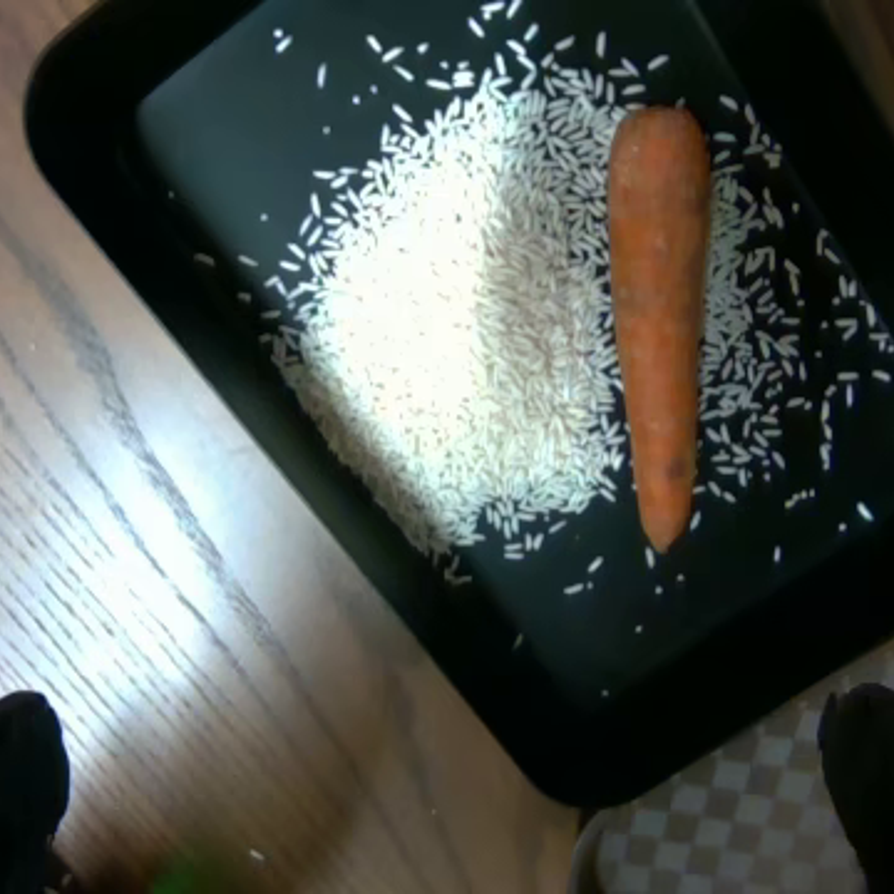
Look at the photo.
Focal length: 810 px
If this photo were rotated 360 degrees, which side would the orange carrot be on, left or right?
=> right
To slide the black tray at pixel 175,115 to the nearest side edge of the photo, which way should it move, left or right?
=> left
